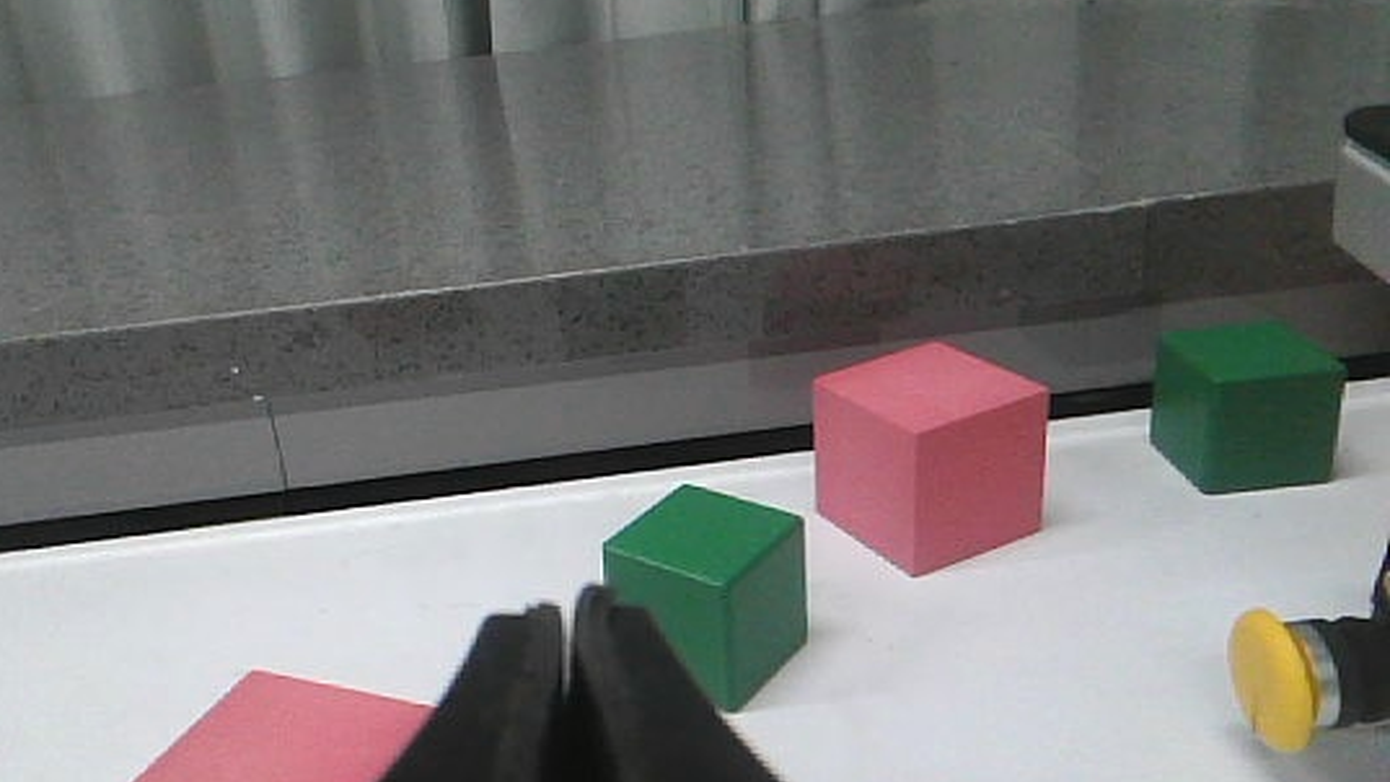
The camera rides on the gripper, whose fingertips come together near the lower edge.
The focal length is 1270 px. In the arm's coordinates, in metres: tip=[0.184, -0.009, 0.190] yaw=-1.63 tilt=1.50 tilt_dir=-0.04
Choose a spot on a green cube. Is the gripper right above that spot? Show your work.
Green cube: at (713, 560)
Going straight down, the gripper lands: below the image
Offset right in the image ≈ 0.033 m
Offset up in the image ≈ 0.251 m
Image right, in the arm's axes = (cos(yaw), sin(yaw)) = (cos(-1.63), sin(-1.63)) = (-0.059, -0.998)
Image up, in the arm's axes = (-sin(yaw), cos(yaw)) = (0.998, -0.059)
Move = offset right × image right + offset up × image up = 0.033 × (-0.059, -0.998) + 0.251 × (0.998, -0.059) = (0.249, -0.048) m
New position = tip + move = (0.184, -0.009) + (0.249, -0.048) = (0.433, -0.057) m
Length of the move = √(0.249² + (-0.048)²) = 0.254 m
Lined up (within 0.02 m)? 0.254 ≥ 0.02, so no
